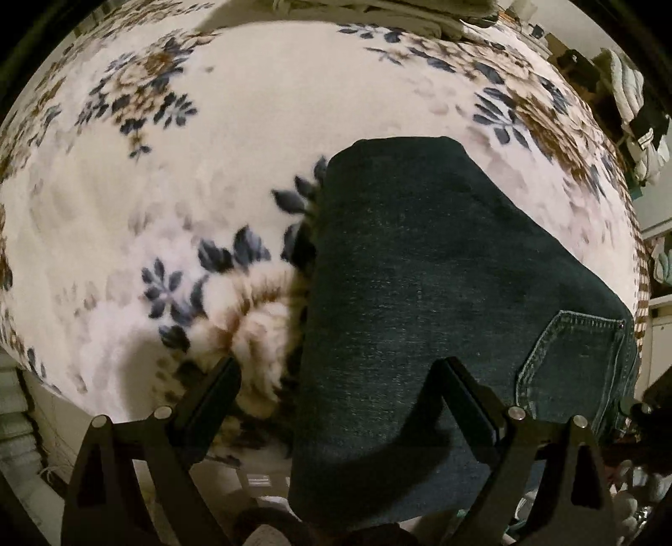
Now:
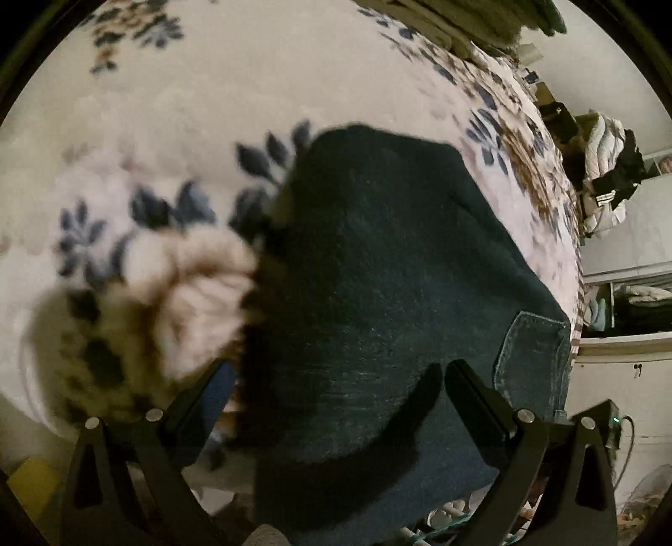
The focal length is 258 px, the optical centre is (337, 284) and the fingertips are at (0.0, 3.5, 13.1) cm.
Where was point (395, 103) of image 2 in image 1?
[395, 114]
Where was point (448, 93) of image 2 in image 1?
[447, 84]
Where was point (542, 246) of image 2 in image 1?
[583, 209]
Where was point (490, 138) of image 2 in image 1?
[502, 115]
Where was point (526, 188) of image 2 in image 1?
[552, 155]
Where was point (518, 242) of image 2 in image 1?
[553, 214]
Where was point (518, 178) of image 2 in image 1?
[542, 146]
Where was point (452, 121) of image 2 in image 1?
[456, 112]
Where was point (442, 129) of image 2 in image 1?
[446, 125]
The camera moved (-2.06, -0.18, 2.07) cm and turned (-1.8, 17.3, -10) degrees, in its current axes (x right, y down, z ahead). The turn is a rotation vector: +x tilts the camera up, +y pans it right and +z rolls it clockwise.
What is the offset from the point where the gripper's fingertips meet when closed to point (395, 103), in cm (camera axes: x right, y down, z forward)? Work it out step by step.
In image 1: (395, 114)
Lens distortion: too large to triangulate
Estimated depth ≈ 13.9 cm
Right of the camera ≈ 3.9 cm
Down from the camera ≈ -12.2 cm
From the fingertips = (right, down, depth) - fingertips = (3.9, -12.2, 13.9) - (0.0, 3.5, 13.1) = (3.9, -15.7, 0.8) cm
Between the fingers? no
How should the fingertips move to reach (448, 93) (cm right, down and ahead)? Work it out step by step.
In image 1: (447, 84)
Lens distortion: too large to triangulate
Estimated depth ≈ 17.1 cm
Right of the camera ≈ 10.1 cm
Down from the camera ≈ -17.5 cm
From the fingertips = (right, down, depth) - fingertips = (10.1, -17.5, 17.1) - (0.0, 3.5, 13.1) = (10.1, -21.0, 4.0) cm
Between the fingers? no
